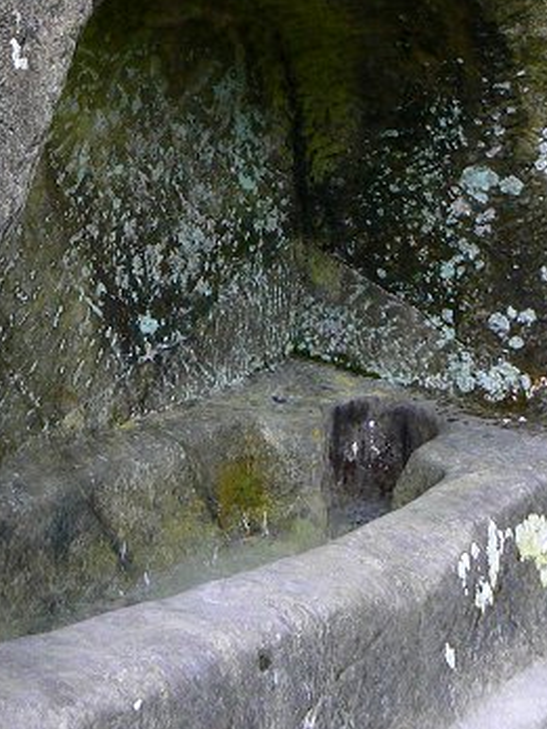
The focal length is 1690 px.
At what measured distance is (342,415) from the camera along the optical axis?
346 centimetres

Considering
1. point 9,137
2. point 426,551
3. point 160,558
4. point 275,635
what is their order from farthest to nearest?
point 160,558 → point 426,551 → point 275,635 → point 9,137

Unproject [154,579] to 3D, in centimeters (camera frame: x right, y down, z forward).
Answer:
(-22, 39, 314)

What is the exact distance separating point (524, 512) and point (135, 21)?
3.78 ft

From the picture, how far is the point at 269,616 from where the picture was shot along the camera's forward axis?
2288mm

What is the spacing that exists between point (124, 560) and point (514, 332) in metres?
0.91

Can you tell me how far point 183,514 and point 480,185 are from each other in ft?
2.84

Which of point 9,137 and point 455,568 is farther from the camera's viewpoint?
point 455,568

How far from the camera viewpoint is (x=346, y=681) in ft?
7.97

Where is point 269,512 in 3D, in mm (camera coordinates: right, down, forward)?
(-9, 290, 3374)

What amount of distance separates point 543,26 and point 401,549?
1026mm

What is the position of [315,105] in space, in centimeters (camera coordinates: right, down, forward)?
(9, -54, 352)

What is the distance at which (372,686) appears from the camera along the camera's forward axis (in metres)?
2.50

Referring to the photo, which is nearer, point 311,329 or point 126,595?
point 126,595

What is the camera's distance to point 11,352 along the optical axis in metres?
3.00

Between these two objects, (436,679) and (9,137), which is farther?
(436,679)

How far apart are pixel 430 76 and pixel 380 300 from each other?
1.75 ft

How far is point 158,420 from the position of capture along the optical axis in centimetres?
332

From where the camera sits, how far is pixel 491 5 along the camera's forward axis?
3.00m

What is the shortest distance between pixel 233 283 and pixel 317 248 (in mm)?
240

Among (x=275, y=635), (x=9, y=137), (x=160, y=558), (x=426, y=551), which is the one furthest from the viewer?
(x=160, y=558)

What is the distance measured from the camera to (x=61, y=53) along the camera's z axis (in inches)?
72.2

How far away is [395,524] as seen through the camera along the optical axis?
273 centimetres
